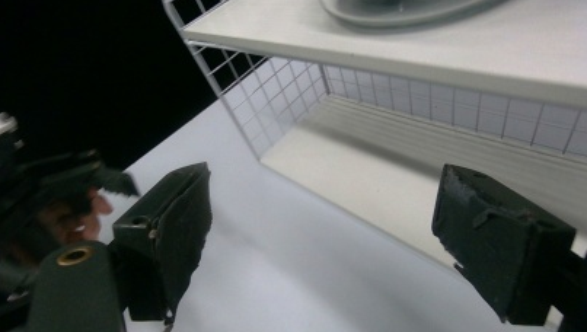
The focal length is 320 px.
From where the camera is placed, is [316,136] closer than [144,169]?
Yes

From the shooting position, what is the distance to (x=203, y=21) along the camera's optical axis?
30.2 cm

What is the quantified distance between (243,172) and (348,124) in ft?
0.513

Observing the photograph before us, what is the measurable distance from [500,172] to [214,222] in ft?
1.032

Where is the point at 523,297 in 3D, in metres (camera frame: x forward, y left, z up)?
(0.067, -0.049, -0.028)

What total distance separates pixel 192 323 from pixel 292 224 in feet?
0.460

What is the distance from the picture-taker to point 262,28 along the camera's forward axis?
23.8 cm

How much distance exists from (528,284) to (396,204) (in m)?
0.252

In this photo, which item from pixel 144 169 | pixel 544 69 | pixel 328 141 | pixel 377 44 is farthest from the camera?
pixel 144 169

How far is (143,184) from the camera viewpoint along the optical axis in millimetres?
496

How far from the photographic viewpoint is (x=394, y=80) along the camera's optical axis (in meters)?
0.456

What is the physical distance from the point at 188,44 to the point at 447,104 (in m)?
0.307

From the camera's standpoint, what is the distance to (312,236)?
334 millimetres

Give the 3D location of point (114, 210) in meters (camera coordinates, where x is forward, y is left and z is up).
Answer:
(0.475, 0.272, -0.068)

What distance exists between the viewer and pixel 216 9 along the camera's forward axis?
31.5cm

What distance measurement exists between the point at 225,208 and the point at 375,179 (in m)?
0.190

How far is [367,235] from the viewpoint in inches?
12.41

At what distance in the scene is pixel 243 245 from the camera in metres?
0.355

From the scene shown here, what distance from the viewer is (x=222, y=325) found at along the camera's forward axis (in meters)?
0.299

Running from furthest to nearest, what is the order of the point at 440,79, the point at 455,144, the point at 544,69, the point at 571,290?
the point at 455,144 > the point at 440,79 > the point at 544,69 > the point at 571,290

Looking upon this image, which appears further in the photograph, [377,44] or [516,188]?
[516,188]

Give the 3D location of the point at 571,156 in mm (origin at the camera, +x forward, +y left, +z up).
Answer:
(286, -251, 8)

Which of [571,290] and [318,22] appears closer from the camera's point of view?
[571,290]
